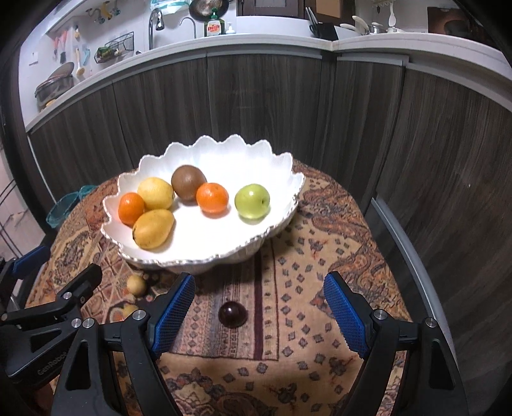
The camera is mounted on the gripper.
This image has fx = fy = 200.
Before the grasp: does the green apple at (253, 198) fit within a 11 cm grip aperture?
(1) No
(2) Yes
2
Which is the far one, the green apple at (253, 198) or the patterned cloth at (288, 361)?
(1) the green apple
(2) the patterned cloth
1
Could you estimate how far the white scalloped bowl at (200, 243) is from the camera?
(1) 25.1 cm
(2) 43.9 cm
1
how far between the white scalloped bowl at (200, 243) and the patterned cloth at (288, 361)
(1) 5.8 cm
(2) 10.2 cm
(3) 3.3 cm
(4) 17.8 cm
4
